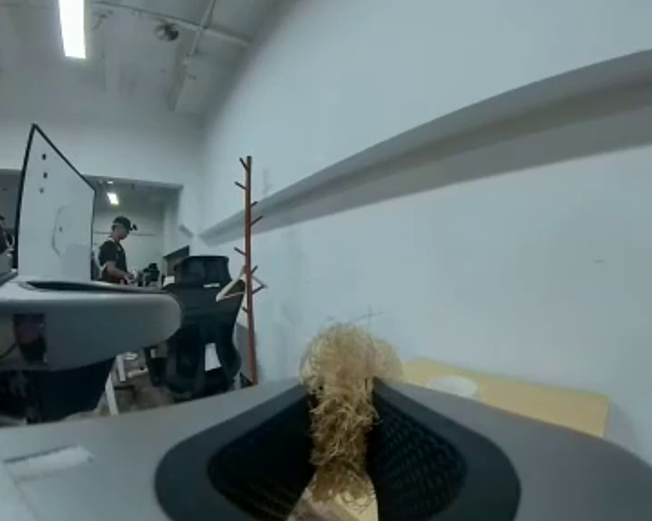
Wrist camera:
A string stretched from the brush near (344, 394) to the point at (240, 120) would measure 2.3 m.
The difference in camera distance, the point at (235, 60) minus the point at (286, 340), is 0.6 m.
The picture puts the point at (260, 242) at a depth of 1.9 m.
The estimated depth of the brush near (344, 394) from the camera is 0.1 m.
